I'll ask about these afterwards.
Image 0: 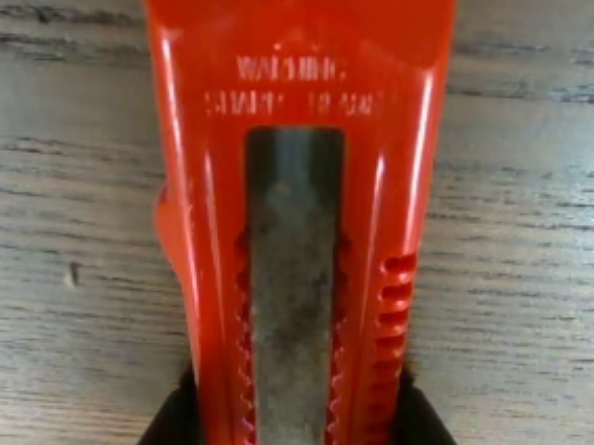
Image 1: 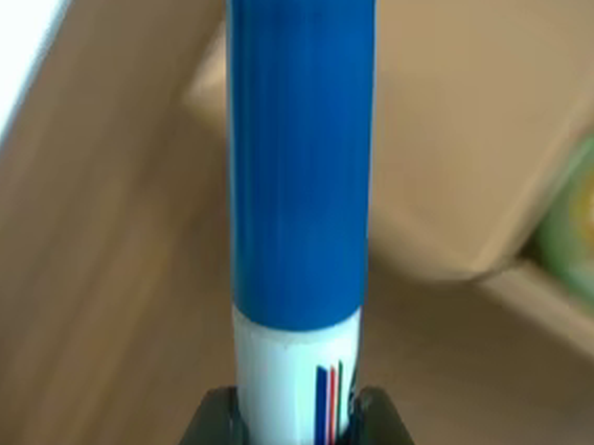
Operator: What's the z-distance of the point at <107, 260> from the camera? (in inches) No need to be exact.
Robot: 17
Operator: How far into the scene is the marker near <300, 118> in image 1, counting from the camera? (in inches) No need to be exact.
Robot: 3
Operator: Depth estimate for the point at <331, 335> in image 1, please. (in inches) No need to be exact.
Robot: 3
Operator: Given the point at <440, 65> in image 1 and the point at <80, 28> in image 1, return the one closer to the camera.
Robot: point at <440, 65> in image 1
